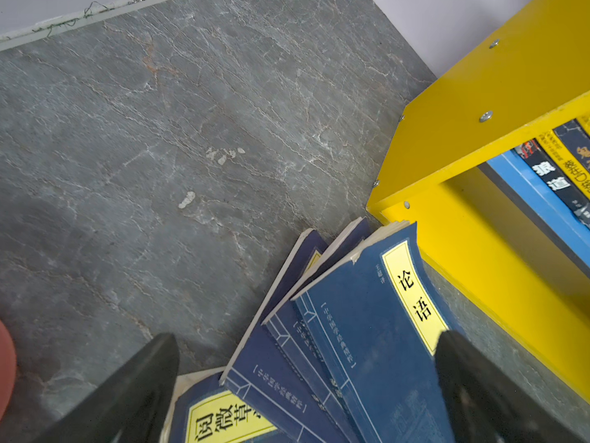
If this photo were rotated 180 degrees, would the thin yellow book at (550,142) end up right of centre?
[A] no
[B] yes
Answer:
[A]
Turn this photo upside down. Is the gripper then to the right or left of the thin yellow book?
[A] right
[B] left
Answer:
[A]
